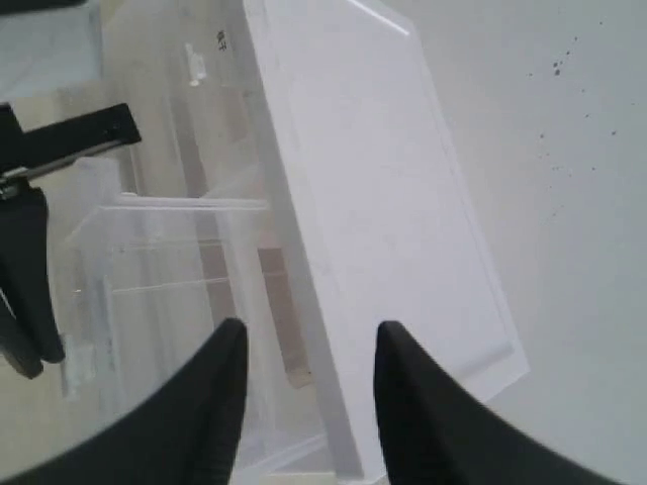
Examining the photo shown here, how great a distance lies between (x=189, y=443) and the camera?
6.9 cm

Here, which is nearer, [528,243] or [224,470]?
[224,470]

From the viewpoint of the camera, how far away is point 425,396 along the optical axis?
0.084 m

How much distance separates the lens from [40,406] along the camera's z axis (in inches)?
13.62

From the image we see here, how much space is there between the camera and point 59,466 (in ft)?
0.202

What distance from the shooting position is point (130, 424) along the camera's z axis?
0.073m

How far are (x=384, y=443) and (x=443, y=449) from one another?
0.140 feet

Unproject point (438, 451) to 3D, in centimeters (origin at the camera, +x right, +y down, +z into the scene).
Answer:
(1.7, 3.3, 7.2)

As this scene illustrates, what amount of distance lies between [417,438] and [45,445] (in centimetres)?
34.5

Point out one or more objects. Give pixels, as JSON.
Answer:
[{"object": "drawer", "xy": [173, 262]}]

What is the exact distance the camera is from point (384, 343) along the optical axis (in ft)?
0.360

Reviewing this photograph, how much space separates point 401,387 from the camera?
9.5 centimetres

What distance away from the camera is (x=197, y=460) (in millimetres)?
71

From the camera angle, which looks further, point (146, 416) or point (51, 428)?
point (51, 428)

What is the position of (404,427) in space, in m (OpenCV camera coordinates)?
(0.015, 0.038, 0.094)

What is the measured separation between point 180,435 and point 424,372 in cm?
4.5

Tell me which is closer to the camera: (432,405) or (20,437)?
(432,405)

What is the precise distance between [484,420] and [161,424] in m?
0.048
